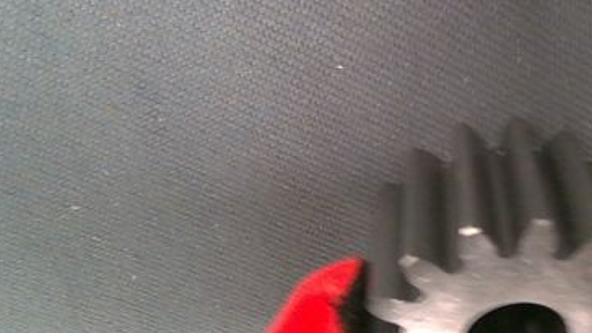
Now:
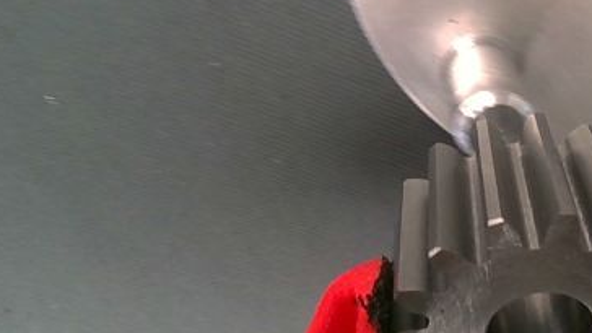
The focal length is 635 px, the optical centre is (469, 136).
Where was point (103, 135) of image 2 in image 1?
[393, 127]
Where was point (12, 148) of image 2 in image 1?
[256, 131]
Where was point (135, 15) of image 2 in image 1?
out of view
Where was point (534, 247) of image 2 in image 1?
moved
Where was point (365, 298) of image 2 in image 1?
on the gripper
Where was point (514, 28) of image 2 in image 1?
out of view
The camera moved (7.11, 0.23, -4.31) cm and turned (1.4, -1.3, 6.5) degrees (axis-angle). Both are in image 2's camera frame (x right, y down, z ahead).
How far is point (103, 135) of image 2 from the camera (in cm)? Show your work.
Match in image 1: (393, 127)
Lens distortion: small
With the camera's turn undone = (393, 127) rotated by (-1.4, 1.3, -6.5) degrees = (408, 150)
Shift in x = 408 − 103 = 305 px
Pixels from centre = 408 − 469 = -61 px
Depth = (focal length × move right − pixels from centre × move ahead) / shift = (635 × 7.11 − (-61) × (-4.31)) / 305 = (4514.85 − 262.91) / 305 = 4251.94 / 305 = 13.9 cm
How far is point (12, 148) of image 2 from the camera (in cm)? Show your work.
Match in image 1: (256, 131)
Lens distortion: too large to triangulate
Depth ≈ 13.7 cm
